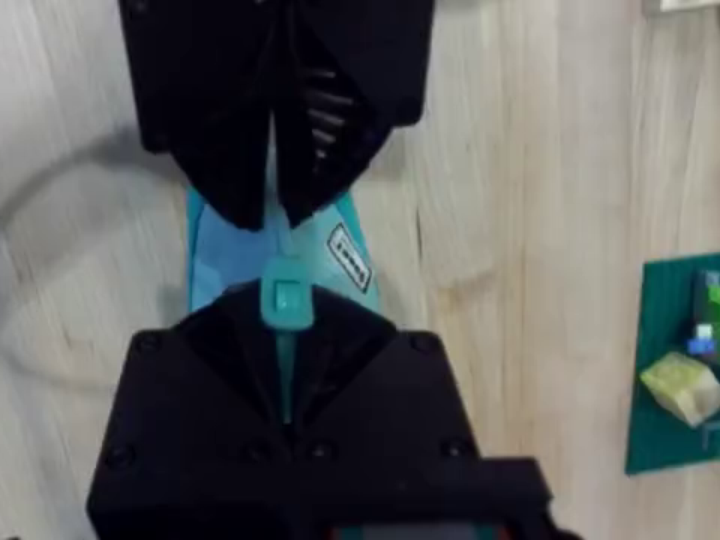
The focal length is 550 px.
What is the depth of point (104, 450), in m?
0.129
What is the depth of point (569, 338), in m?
0.357
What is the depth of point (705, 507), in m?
0.413
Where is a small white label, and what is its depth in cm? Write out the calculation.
Pixel: (344, 249)
Endpoints: (332, 232), (368, 287)
Span in the image = sqrt((368 - 332)^2 + (287 - 232)^2) = 66 px
Actual span ≈ 2.8 cm
Distance = focal length * actual span / span in the image = 550 * 2.8 / 66 = 23.3 cm
